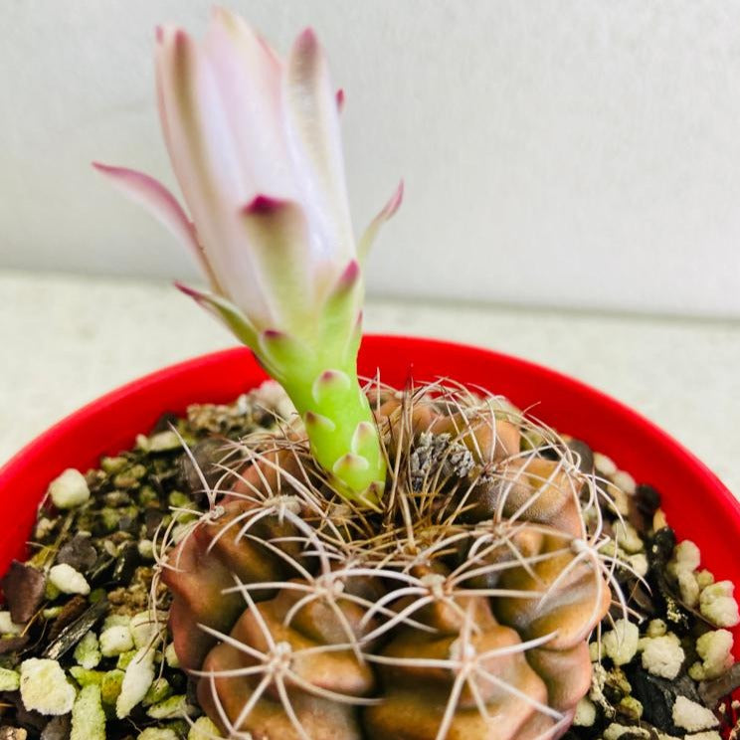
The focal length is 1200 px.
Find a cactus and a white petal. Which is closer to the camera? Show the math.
Cactus: at (365, 475), depth ≈ 16.2 cm
White petal: at (317, 150), depth ≈ 13.4 cm
Depths: 13.4 < 16.2
Closer: white petal
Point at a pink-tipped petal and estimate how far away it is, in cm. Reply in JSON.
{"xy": [207, 167], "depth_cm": 12.8}
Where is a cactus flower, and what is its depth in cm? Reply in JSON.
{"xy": [271, 224], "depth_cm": 12.9}
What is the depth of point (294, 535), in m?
0.163
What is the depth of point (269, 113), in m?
0.128
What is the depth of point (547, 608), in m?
0.153
